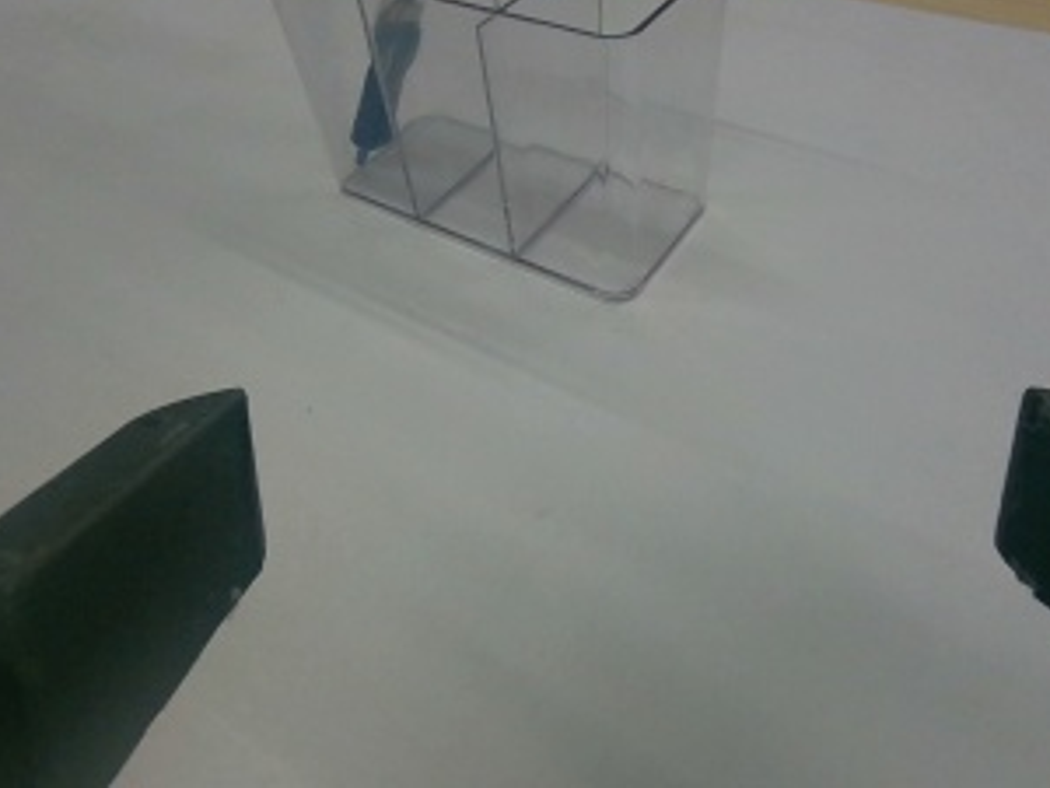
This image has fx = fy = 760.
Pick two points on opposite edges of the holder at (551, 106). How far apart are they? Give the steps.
Physical size ≈ 13.1 cm
Edges: (320, 124), (712, 124)
Size in the image = 712 - 320 = 392 px
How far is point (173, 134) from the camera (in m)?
0.323
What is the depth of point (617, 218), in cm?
21.3
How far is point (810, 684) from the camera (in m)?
0.162
